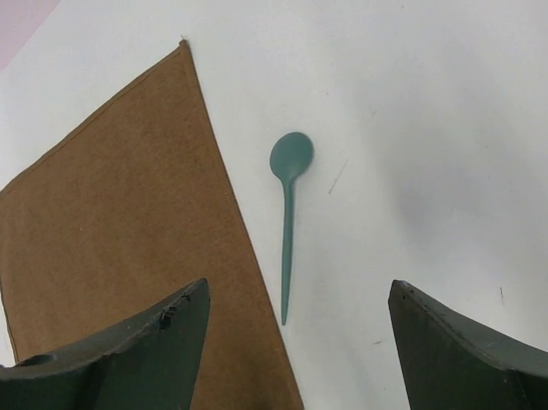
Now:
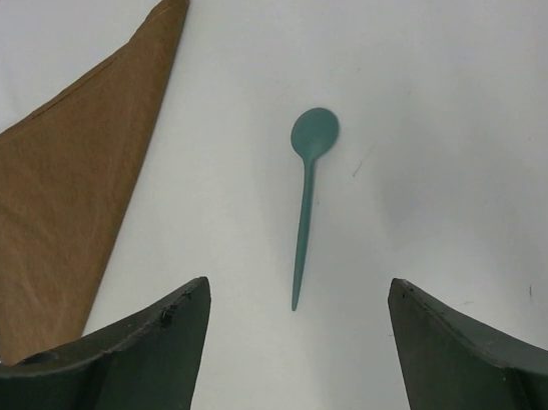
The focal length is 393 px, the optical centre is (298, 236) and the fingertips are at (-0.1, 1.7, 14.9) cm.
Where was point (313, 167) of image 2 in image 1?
[292, 188]
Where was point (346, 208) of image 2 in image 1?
[324, 224]
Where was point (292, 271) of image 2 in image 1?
[279, 287]
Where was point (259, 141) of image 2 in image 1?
[242, 166]
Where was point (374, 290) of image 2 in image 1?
[359, 300]
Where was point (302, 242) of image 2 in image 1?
[286, 259]
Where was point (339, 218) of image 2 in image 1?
[319, 234]
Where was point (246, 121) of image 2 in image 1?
[230, 148]
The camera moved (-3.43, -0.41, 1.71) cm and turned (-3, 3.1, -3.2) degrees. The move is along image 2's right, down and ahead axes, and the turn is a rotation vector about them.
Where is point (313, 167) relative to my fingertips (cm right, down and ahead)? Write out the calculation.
Same point in image 1: (292, 188)
Lens distortion: small
Without the rotation = (292, 188) rotated by (3, -3.1, 3.2) degrees = (274, 166)
Shift in x = 274 - 313 = -39 px
Pixels from centre = 274 - 298 = -24 px
Depth = (focal length * move right - pixels from centre * move ahead) / shift = (393 * (-3.43) - (-24) * 1.71) / (-39) = (-1347.99 - (-41.04)) / (-39) = -1306.95 / (-39) = 33.5 cm
Right of the camera = (x - centre x) * depth / focal length = (313 - 298) * 33.5 / 393 = 1.3 cm
Down from the camera = (y - centre y) * depth / focal length = (167 - 236) * 33.5 / 393 = -5.9 cm
From the fingertips = (right, down, depth) - fingertips = (1.3, -5.9, 33.5) - (-0.1, 1.7, 14.9) = (1.4, -7.6, 18.6) cm
Between the fingers? no
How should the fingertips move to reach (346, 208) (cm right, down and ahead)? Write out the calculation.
Same point in image 1: (324, 224)
Lens distortion: small
Without the rotation = (324, 224) rotated by (3, -3.1, 3.2) degrees = (304, 204)
Shift in x = 304 - 346 = -42 px
Pixels from centre = 304 - 298 = 6 px
Depth = (focal length * move right - pixels from centre * move ahead) / shift = (393 * (-3.43) - 6 * 1.71) / (-42) = (-1347.99 - 10.26) / (-42) = -1358.25 / (-42) = 32.3 cm
Right of the camera = (x - centre x) * depth / focal length = (346 - 298) * 32.3 / 393 = 3.9 cm
Down from the camera = (y - centre y) * depth / focal length = (208 - 236) * 32.3 / 393 = -2.3 cm
From the fingertips = (right, down, depth) - fingertips = (3.9, -2.3, 32.3) - (-0.1, 1.7, 14.9) = (4.0, -4.0, 17.4) cm
Between the fingers? no
